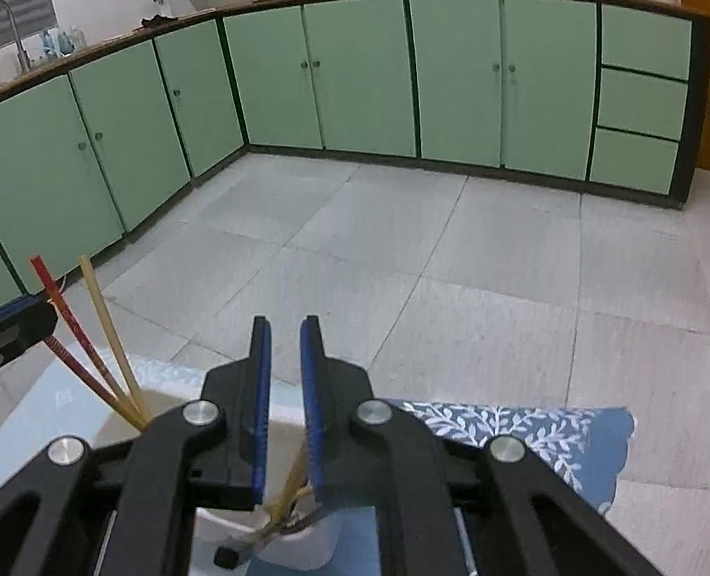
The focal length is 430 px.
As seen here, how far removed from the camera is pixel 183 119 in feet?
5.563

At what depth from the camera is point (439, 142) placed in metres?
1.710

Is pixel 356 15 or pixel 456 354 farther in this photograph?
pixel 356 15

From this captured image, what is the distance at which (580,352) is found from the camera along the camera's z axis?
101.5 cm

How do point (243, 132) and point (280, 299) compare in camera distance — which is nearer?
point (280, 299)

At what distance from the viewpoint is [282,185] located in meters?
1.845

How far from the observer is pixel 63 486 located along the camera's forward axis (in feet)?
0.185

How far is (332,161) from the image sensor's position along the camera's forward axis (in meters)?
1.992

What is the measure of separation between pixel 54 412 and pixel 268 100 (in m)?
1.867

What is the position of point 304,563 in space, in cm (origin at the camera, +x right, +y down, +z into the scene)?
(-2.6, 19.7, 26.0)

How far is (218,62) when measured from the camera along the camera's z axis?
1792 mm

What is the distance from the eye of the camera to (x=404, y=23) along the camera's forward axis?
4.652ft

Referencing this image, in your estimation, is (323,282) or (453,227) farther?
(453,227)

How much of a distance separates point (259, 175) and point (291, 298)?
0.904m

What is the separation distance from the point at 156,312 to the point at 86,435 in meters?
0.972

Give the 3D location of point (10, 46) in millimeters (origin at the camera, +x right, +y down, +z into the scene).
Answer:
(-1495, -1033, 1217)

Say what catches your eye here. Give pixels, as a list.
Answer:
- yellow chopstick [289,486]
- blue leaf-patterned cloth [527,433]

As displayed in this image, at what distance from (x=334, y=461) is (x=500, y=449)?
0.032 m
